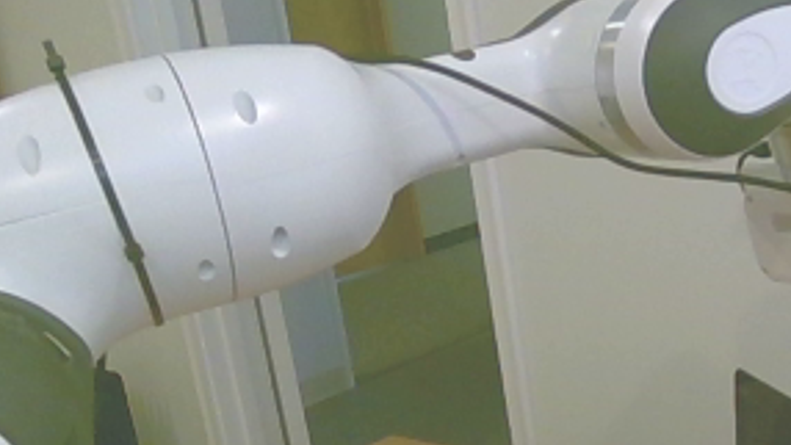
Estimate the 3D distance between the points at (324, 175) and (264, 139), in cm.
2.8
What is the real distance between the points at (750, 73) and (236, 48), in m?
0.240
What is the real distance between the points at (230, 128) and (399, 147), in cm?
14.0
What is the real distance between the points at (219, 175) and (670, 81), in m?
0.219
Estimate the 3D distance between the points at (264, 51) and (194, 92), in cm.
4.0
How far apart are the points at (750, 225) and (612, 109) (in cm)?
19.4
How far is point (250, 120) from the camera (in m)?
0.423
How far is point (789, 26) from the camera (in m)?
0.529
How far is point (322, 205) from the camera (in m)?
0.441
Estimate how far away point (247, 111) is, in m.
0.423
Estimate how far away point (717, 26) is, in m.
0.513
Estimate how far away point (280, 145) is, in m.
0.427
